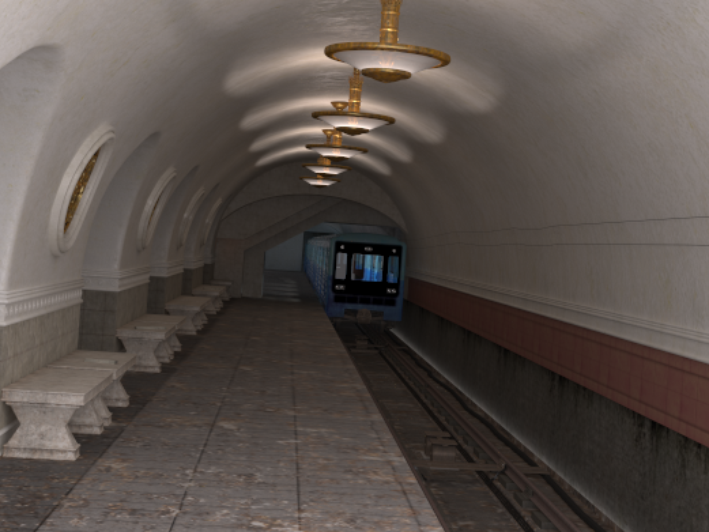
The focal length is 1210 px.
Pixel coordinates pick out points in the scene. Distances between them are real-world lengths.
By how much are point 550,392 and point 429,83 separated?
175 inches

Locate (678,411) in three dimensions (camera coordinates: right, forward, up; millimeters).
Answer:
(2875, 10686, -1291)

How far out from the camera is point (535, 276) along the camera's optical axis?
17011 mm

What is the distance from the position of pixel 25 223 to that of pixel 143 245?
7238 mm

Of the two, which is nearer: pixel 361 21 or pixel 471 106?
pixel 361 21

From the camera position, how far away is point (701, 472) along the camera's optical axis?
10.3 m

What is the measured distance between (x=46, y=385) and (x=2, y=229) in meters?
1.29

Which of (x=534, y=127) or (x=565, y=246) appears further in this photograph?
(x=565, y=246)

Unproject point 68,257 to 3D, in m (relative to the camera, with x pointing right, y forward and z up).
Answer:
(-2.66, 11.32, 0.08)

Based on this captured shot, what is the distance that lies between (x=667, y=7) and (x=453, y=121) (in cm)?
910

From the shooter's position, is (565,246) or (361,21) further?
(565,246)

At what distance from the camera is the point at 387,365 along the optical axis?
2970 cm

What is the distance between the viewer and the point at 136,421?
1114cm

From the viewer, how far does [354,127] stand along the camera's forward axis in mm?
14203

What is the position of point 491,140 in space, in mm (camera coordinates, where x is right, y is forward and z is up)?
(1847, 16120, 1682)

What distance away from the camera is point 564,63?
423 inches

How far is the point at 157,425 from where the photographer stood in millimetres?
10984

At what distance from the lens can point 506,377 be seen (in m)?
19.3

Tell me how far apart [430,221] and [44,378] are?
1863cm

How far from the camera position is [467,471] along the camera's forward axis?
633 inches

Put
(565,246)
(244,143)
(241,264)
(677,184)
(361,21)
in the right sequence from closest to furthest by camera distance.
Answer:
(677,184), (361,21), (565,246), (244,143), (241,264)

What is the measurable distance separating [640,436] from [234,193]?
70.1ft

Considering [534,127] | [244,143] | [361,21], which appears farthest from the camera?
[244,143]
